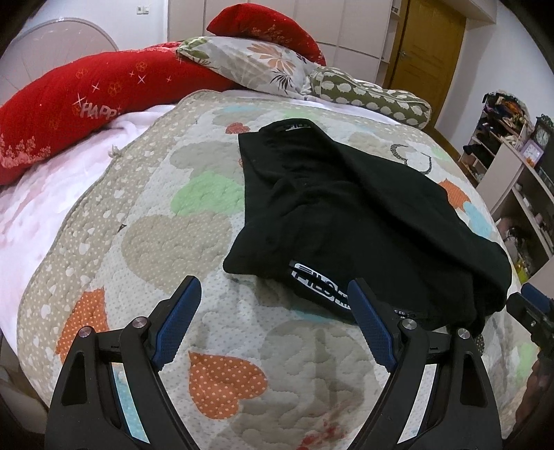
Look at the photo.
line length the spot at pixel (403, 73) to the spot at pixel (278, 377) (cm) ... 306.1
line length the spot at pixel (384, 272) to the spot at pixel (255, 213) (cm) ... 14.4
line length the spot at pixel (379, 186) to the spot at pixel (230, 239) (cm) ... 17.8
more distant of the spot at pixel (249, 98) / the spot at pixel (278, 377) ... spot at pixel (249, 98)
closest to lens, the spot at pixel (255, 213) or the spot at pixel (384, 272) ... spot at pixel (384, 272)
